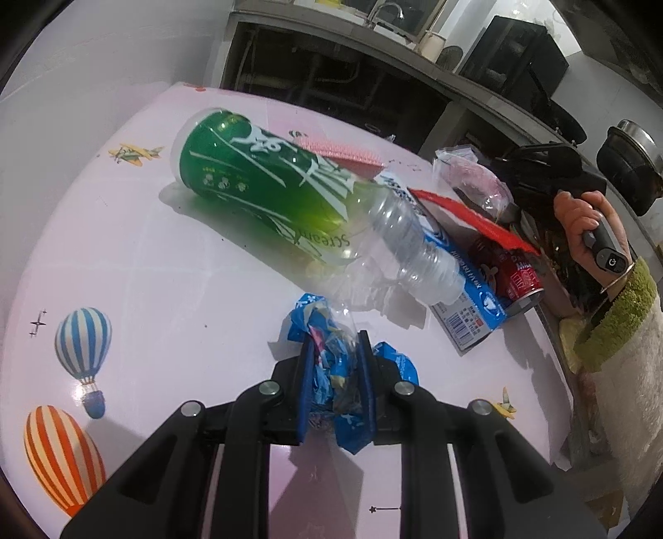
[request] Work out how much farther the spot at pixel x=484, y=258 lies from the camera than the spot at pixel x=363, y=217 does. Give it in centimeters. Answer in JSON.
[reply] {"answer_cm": 8.7}
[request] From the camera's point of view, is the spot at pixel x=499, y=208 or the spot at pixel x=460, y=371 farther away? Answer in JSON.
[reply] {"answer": "spot at pixel x=499, y=208"}
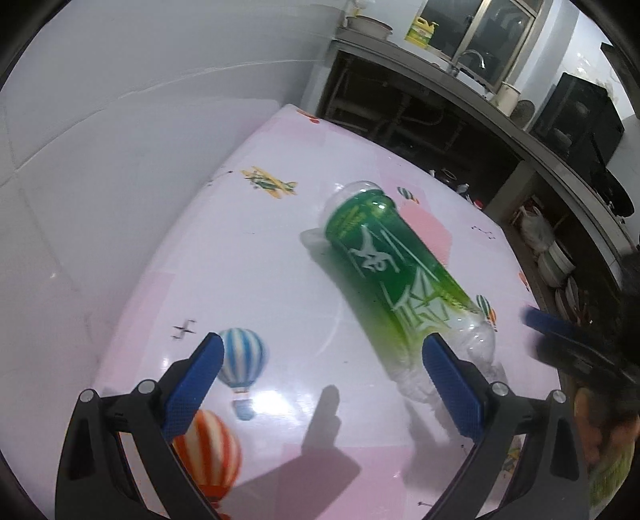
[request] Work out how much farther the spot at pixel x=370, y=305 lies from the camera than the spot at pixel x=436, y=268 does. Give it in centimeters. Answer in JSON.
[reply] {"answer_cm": 4.4}
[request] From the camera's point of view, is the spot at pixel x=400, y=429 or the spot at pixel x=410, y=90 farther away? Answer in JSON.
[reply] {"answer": "spot at pixel x=410, y=90"}
